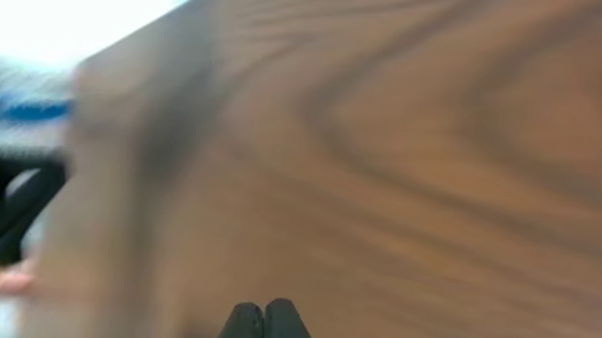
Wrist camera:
Does the spot at pixel 292,91 appear deeper in the image than the spot at pixel 437,232? Return JSON.
Answer:
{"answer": true}
What's the z-distance of the spot at pixel 478,60 from the camera, in metres? Return JSON.
Answer:
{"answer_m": 0.182}
How far are the spot at pixel 578,217 and the spot at pixel 437,232 from each other, in metres? Return JSON.
Answer:
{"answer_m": 0.046}
